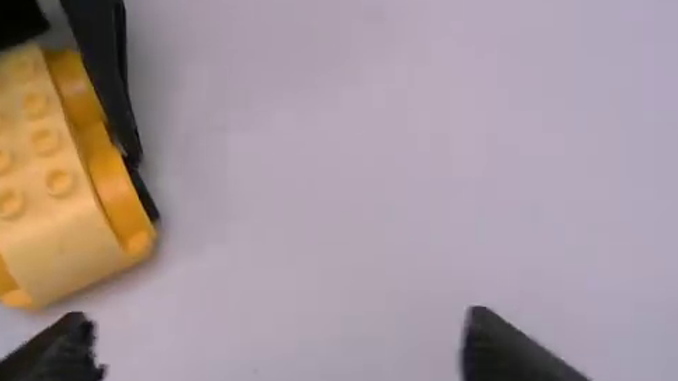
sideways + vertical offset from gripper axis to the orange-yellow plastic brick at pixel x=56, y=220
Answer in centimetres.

7.1 cm to the left, 2.7 cm down

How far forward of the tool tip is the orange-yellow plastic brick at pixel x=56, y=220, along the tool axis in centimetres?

7.6 cm

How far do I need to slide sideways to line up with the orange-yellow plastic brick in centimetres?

7.1 cm to the left

